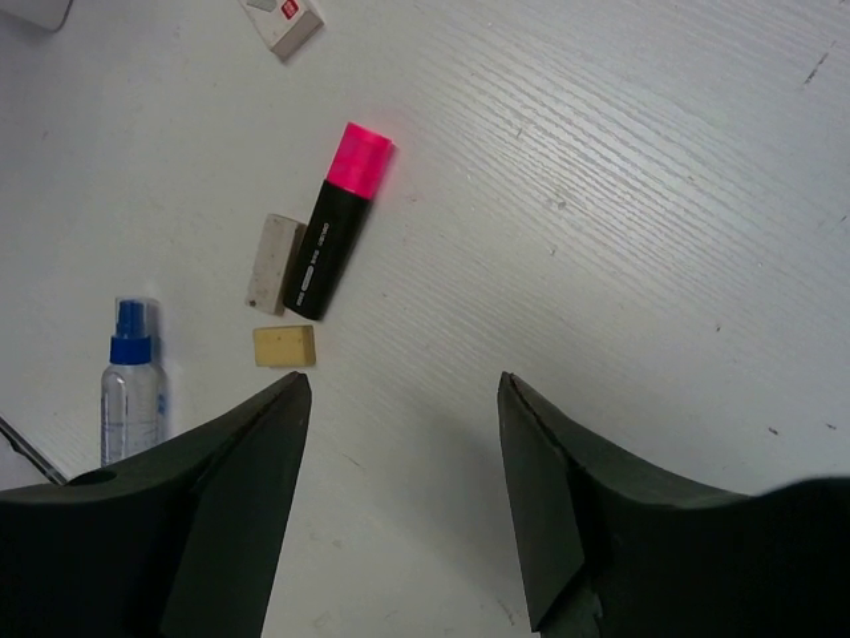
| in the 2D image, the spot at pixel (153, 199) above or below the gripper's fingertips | above |
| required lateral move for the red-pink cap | left |
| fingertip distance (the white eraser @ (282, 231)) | 16.9 centimeters |
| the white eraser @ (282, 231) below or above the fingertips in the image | above |
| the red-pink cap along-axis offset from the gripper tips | 15.3 centimeters |
